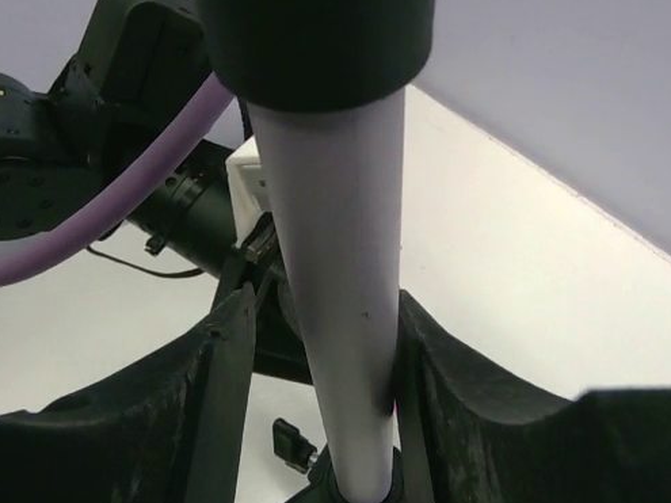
1. Roughly how far is the surface at (510, 446) from the pole at (340, 244) in the actual scene? Answer in centimetres.
4.4 cm.
2. How far does the pole at (340, 244) lie from the point of view of this shot? Answer in centimetres.
8.4 cm.
3. Estimate the distance between the camera and the surface at (510, 446). Answer in centimetres.
4.7 cm.
4. I'd like the distance from the camera to the surface at (521, 286). Answer in centimetres.
52.9 cm.
5. Taking 90 cm as the threshold, is the surface at (525, 285) beyond it from the camera?
No.
6. How far is the surface at (271, 256) from where the picture was taken? Answer in centimetres.
24.6 cm.
7. Which has the larger depth value, the surface at (204, 244) or the surface at (335, 437)?
The surface at (204, 244).
8. Find the distance between the surface at (332, 358) and the camera. Answer in centimetres.
11.1 cm.
